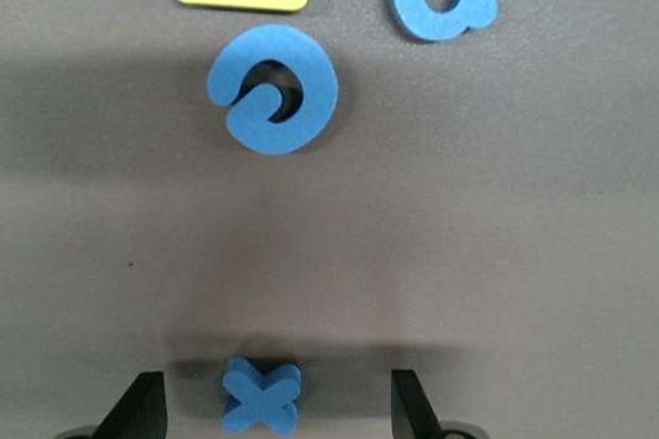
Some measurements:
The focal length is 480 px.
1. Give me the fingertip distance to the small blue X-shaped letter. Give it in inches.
0.6
